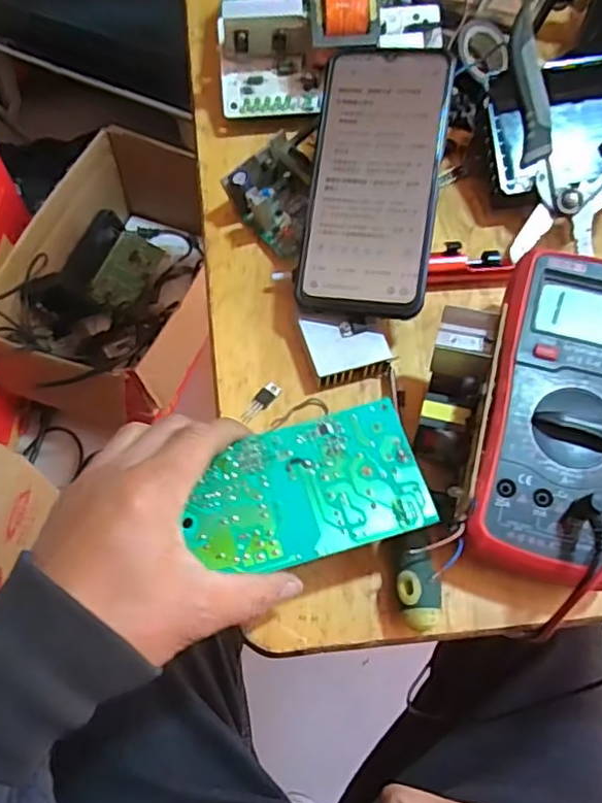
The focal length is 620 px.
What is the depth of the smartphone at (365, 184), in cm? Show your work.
Edges: (391, 49), (354, 316)
Real size across the view ≈ 16.5 cm
Size in pixels = √((391 − 354)² + (316 − 49)²) = 270 px
Depth = focal length × real size / size in pixels = 620 × 16.5 / 270 = 37.9 cm
